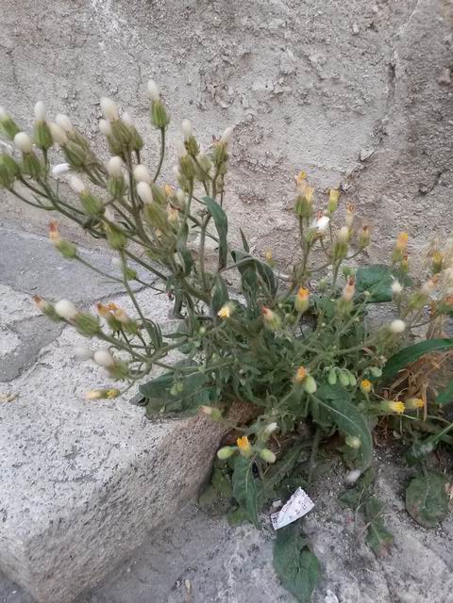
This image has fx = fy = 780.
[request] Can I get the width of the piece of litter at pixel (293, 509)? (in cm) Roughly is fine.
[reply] Probably around 2cm.
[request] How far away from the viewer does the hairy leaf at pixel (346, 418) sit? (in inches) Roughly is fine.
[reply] 26in, roughly.
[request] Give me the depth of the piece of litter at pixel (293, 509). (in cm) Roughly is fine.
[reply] 72cm.
